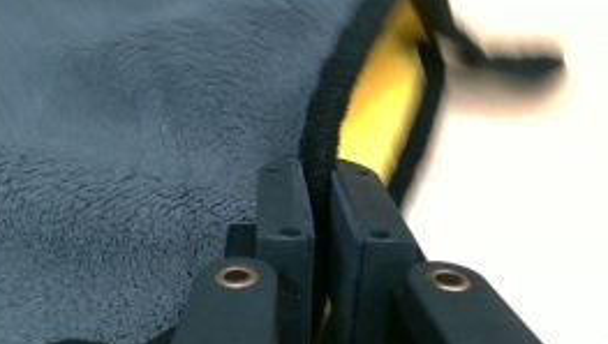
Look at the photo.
What's the distance to the spot at pixel column 606, row 275 from the camera position? Report lengths in inches. Answer: 5.6 inches
How far does the spot at pixel column 299, row 259 sit from the spot at pixel column 72, row 188? Report lengths in inches. Answer: 2.2 inches
Compared with the spot at pixel column 186, row 245, is the spot at pixel column 299, row 259 farther from the camera? Answer: no
Where along the depth axis is the spot at pixel column 125, row 132, counting from the camera? Report lengths in inches. Answer: 4.6 inches
What's the z-distance of the spot at pixel column 86, row 202 from the camera? Report lengths in inches. Answer: 4.0 inches
distance the spot at pixel column 606, row 275 and the spot at pixel column 241, row 206
Report lengths in inches. Answer: 4.2 inches
